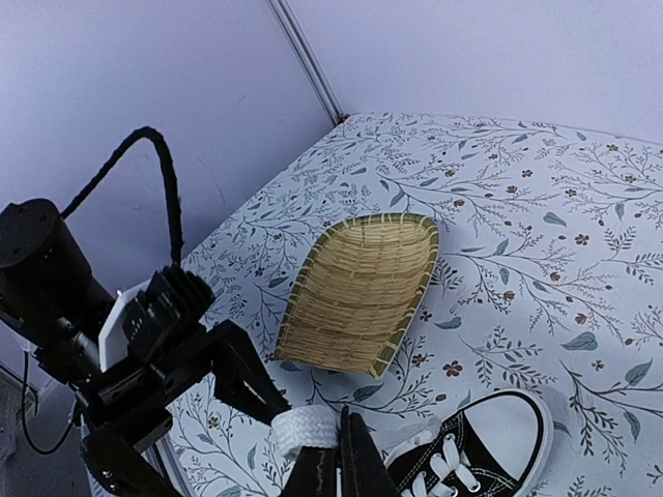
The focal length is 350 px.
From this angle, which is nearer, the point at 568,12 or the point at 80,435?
the point at 568,12

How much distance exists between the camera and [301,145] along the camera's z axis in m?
0.862

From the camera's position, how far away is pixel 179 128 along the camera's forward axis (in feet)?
2.182

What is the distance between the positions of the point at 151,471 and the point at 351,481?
14.0cm

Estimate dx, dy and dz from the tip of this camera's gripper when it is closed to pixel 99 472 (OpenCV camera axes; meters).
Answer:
(-0.129, 0.072, 0.043)

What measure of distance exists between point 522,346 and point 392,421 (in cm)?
13.4

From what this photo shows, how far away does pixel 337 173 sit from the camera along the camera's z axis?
645 millimetres

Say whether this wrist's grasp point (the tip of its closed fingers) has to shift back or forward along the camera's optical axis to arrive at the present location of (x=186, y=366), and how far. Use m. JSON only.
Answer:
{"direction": "forward", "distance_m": 0.102}

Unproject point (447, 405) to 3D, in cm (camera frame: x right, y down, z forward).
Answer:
(9.8, 13.6, 27.2)

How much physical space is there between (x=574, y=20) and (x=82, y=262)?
23.43 inches

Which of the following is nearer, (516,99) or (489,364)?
(489,364)

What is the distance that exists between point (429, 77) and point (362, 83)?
0.616 feet

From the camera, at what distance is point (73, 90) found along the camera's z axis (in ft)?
1.641

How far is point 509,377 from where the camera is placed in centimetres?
26.2

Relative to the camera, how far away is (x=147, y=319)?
0.436 ft

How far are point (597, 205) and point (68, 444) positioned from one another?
85.2cm

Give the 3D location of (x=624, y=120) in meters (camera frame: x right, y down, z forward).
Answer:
(0.422, -0.182, 0.367)

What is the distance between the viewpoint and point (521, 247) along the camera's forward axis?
0.349m

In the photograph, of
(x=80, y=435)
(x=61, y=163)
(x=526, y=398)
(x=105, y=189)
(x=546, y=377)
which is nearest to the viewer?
(x=526, y=398)

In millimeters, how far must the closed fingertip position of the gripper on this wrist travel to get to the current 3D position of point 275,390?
139

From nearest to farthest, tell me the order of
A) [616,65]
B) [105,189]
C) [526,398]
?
[526,398], [616,65], [105,189]

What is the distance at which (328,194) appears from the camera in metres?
0.605

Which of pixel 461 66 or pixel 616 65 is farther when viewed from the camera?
pixel 461 66

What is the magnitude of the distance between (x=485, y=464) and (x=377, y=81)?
715 millimetres

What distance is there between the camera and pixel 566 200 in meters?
0.362

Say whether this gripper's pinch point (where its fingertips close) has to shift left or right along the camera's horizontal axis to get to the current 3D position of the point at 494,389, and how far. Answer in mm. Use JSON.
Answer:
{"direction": "right", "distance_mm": 135}

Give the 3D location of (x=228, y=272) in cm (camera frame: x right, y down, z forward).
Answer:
(-17.2, 4.3, 56.5)
